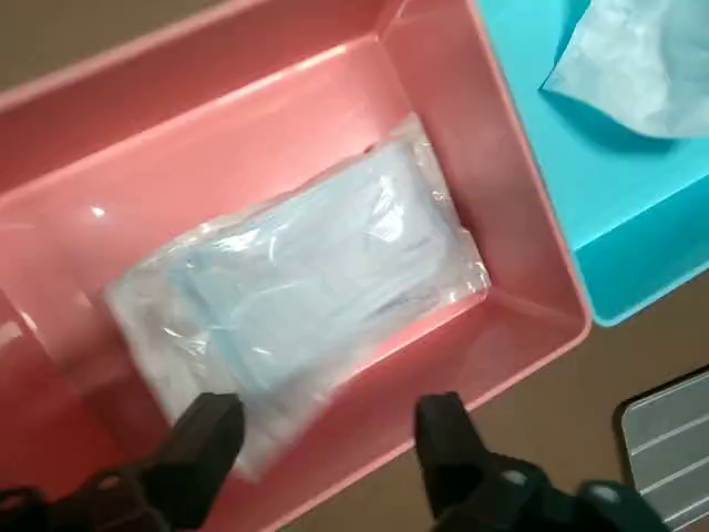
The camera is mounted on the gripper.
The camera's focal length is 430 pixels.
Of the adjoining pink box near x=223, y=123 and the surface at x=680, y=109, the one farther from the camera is the surface at x=680, y=109.
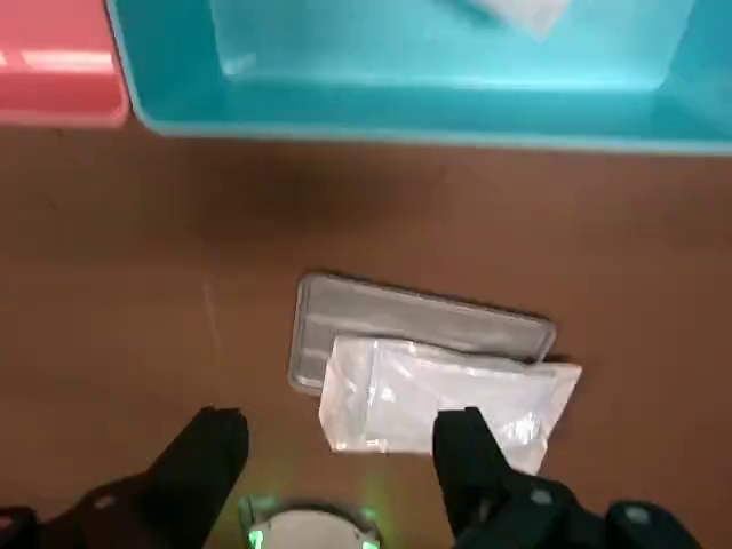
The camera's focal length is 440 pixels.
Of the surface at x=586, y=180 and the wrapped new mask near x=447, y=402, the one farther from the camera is the wrapped new mask near x=447, y=402.
